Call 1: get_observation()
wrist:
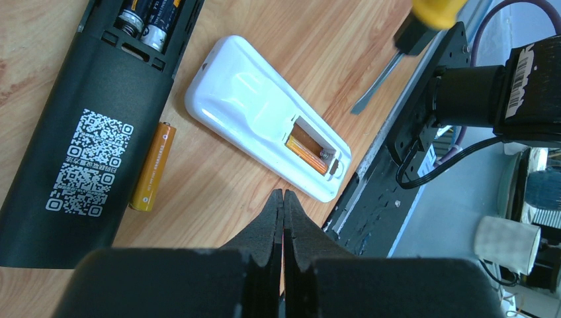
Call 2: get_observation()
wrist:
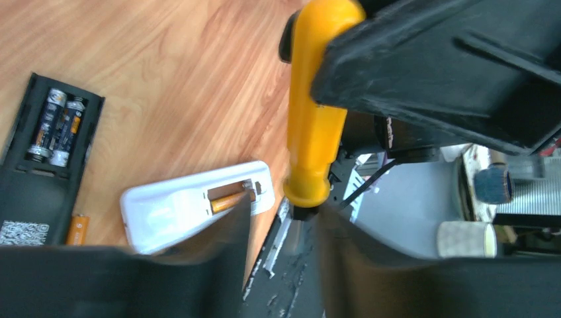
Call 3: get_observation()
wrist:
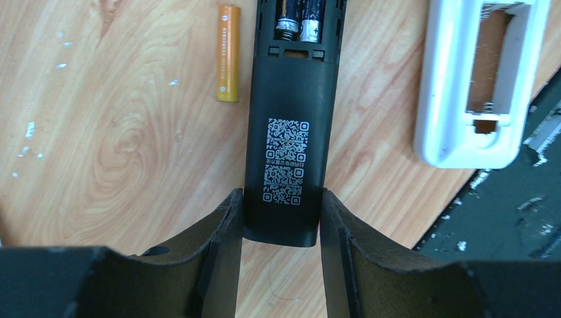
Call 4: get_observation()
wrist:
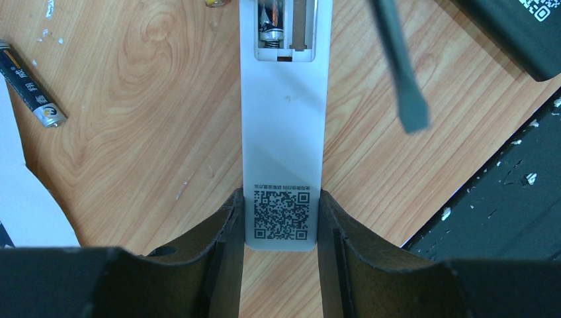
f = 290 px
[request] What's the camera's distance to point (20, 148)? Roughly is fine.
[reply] 6in
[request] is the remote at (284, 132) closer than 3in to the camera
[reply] no
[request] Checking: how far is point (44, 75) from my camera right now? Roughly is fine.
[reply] 5in
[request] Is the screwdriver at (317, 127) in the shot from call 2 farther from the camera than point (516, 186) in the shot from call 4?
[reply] no
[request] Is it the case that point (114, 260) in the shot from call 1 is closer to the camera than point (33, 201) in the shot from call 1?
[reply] yes
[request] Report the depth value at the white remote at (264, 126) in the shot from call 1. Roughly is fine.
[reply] 6in
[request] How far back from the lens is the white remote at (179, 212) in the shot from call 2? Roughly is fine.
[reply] 8in
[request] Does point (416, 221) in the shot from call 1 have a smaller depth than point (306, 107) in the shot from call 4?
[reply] no
